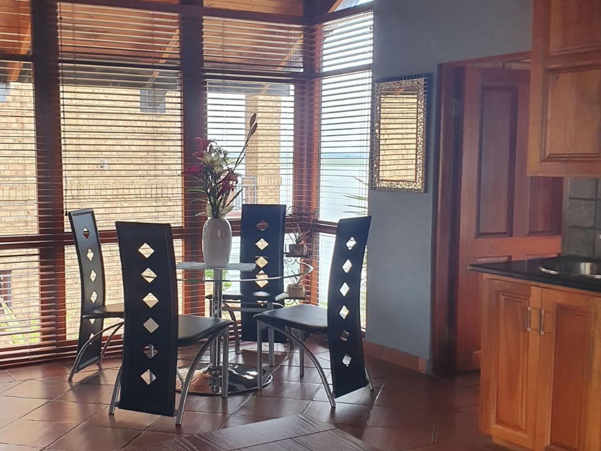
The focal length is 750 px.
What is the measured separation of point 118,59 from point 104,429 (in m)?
2.54

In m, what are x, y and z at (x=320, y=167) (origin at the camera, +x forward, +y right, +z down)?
(5.71, 0.15, -0.44)

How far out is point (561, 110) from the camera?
11.0 feet

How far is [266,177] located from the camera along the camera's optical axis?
18.7 feet

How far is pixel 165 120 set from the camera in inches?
206

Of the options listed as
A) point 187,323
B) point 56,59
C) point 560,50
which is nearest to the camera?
point 560,50

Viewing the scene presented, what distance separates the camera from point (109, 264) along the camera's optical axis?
16.9ft

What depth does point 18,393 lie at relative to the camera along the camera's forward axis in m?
4.28

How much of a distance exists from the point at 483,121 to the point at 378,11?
104 cm

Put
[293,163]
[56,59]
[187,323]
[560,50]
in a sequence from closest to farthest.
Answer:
[560,50] < [187,323] < [56,59] < [293,163]

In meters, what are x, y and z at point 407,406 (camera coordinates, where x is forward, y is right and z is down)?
(4.08, 0.58, 0.98)

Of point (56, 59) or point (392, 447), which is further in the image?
point (56, 59)

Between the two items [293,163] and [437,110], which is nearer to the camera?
[437,110]

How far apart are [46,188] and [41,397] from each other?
4.56ft

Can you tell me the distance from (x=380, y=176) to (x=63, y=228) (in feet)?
6.94

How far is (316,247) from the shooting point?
19.0ft

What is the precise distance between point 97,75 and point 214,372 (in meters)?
2.14

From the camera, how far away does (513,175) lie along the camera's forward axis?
186 inches

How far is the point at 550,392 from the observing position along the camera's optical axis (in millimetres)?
3193

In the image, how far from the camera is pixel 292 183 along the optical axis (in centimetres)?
581

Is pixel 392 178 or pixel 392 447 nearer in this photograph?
pixel 392 447

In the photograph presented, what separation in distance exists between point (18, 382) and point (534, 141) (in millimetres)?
3238

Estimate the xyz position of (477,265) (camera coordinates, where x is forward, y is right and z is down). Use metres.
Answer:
(3.46, 0.81, 0.18)
